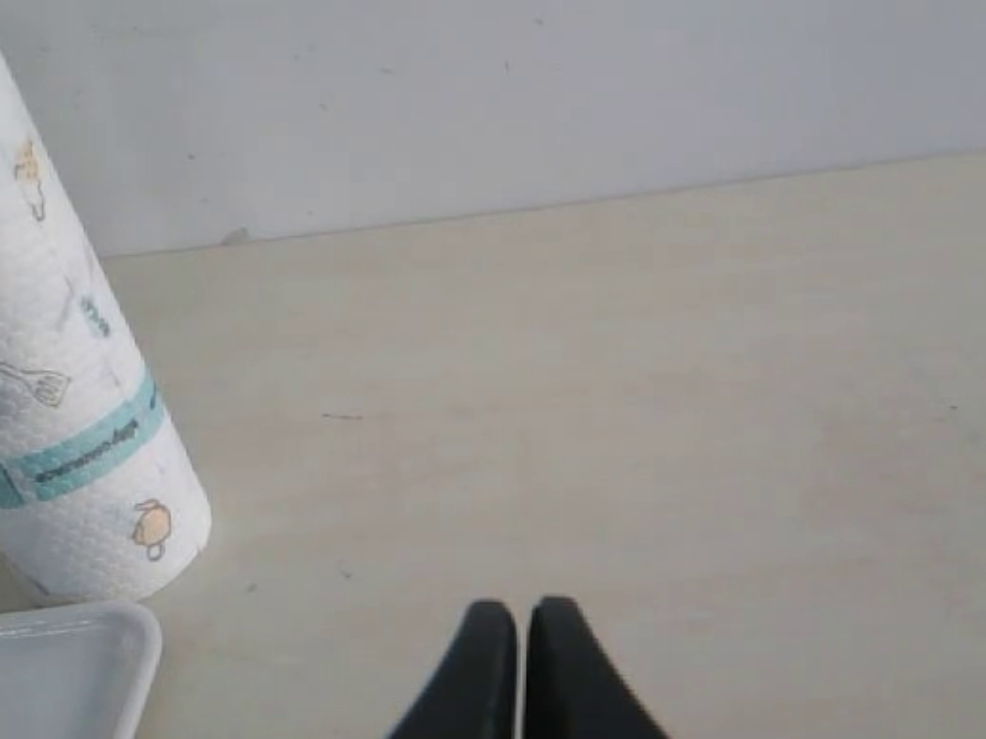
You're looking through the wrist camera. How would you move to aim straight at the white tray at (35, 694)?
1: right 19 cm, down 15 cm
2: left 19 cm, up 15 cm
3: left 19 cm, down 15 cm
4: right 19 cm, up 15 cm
3
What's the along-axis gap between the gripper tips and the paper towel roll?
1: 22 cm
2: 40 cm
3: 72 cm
1
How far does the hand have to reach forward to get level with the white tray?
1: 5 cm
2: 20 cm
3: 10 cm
2
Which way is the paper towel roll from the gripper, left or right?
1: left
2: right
1
